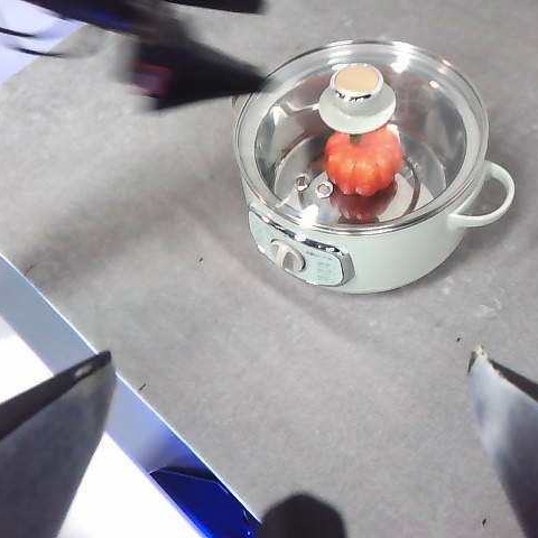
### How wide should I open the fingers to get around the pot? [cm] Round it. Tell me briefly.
24 centimeters, roughly.

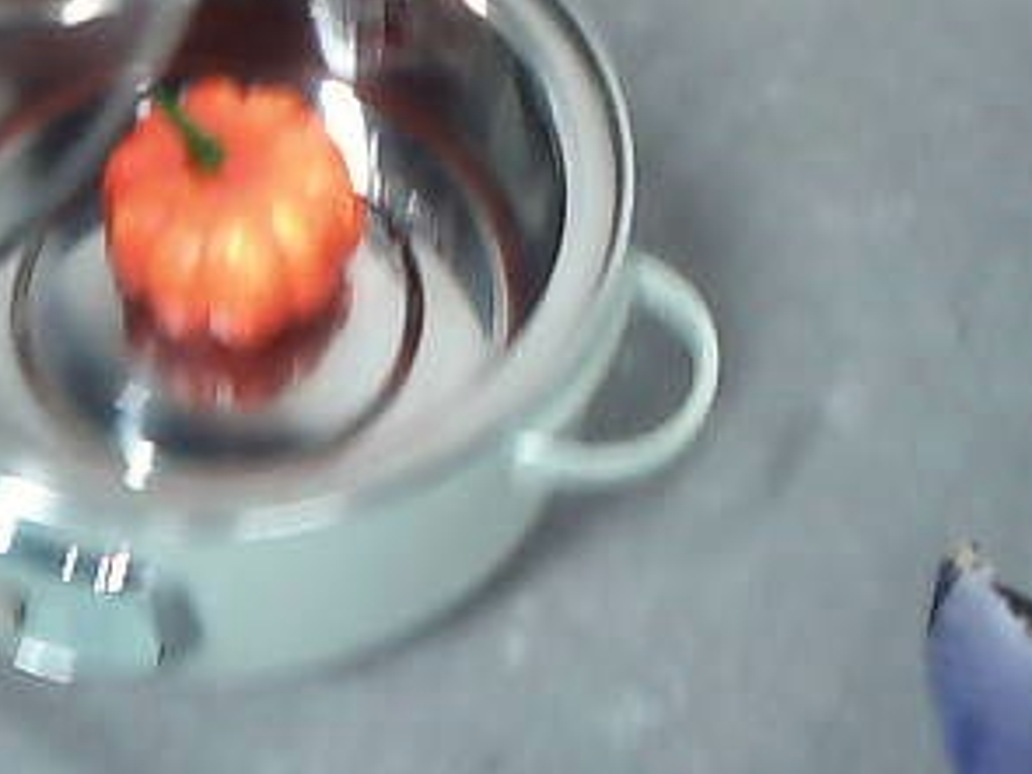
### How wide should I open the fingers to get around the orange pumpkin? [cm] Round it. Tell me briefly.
7 centimeters, roughly.

